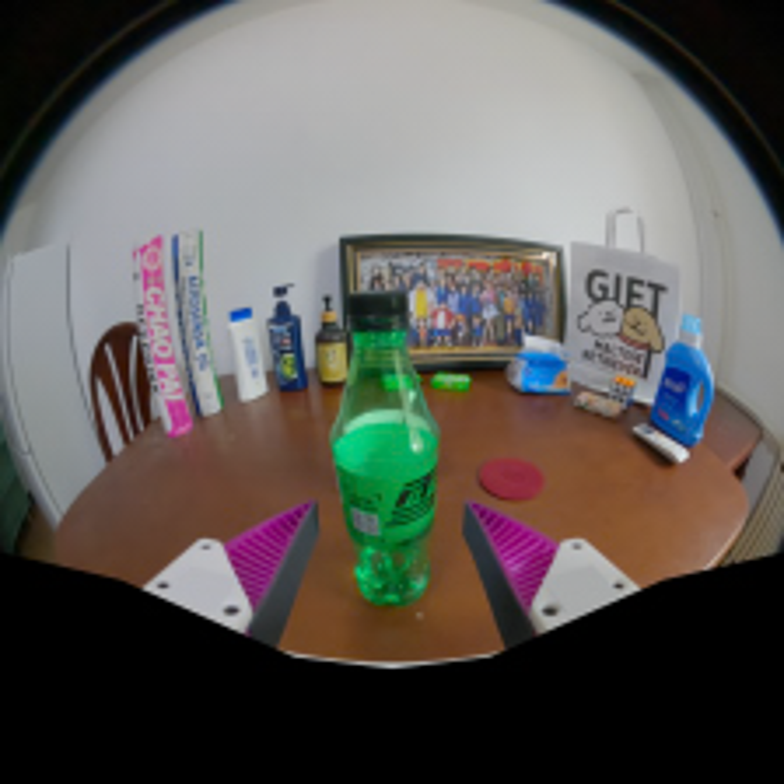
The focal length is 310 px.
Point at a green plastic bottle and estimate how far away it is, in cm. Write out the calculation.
Position in the image: (386, 435)
Edge pixels: (334, 448), (435, 448)
Apparent size = 435 - 334 = 101 px
Physical size ≈ 5.4 cm
Depth = focal length * physical size / apparent size = 310 * 5.4 / 101 = 16.6 cm
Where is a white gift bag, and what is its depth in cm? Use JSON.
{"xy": [621, 306], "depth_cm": 53.3}
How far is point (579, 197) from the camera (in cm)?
68.4
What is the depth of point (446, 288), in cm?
73.9
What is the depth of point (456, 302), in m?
0.746
